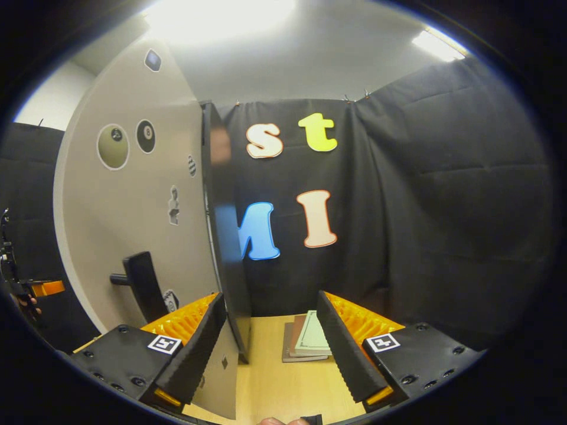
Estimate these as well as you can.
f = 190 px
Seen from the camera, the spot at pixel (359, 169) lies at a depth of 94.7 cm.
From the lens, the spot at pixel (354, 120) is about 100.5 cm away.
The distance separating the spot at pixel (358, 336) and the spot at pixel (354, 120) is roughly 125.5 cm.
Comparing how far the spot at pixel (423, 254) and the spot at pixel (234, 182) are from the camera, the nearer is the spot at pixel (423, 254).
